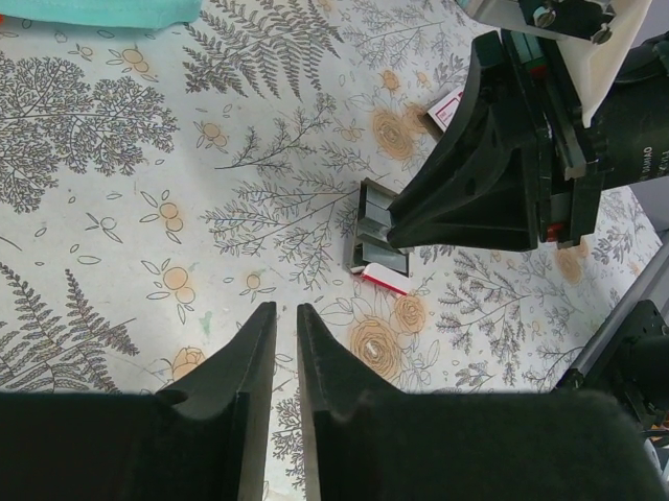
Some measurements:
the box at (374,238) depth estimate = 29.4 centimetres
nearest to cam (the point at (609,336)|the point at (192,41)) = The point at (192,41)
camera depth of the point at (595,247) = 48.7 centimetres
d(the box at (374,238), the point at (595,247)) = 31.0 centimetres
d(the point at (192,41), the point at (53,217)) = 14.6 centimetres
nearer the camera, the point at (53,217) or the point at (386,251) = The point at (53,217)
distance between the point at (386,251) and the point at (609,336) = 27.7 centimetres
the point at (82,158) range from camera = 21.0 centimetres
